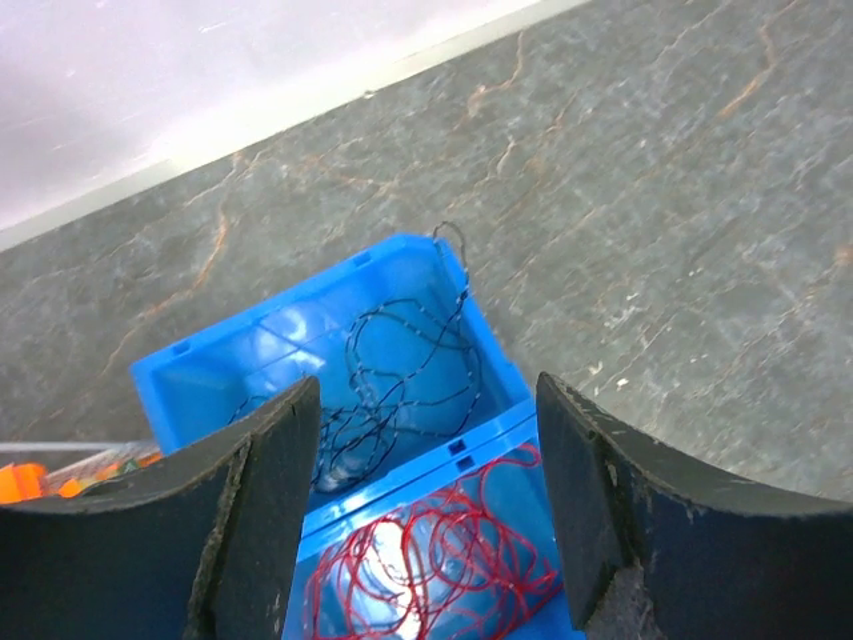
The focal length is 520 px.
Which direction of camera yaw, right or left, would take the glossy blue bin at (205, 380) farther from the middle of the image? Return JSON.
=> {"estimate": "right"}
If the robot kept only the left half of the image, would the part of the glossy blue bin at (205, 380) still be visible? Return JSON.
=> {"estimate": "yes"}
